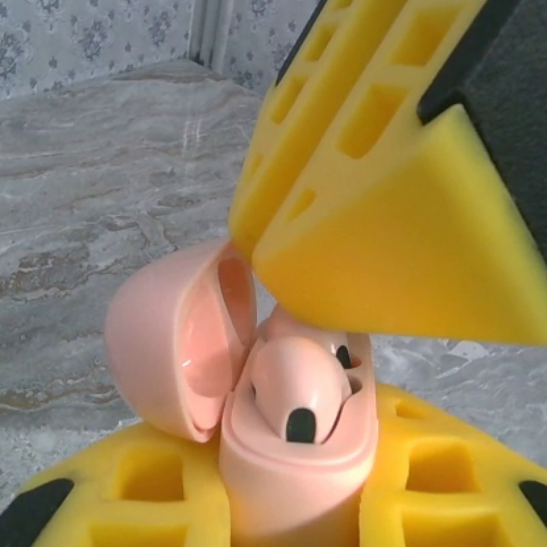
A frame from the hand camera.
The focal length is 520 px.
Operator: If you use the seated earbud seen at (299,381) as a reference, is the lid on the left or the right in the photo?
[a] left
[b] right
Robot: a
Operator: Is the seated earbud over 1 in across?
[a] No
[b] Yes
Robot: a
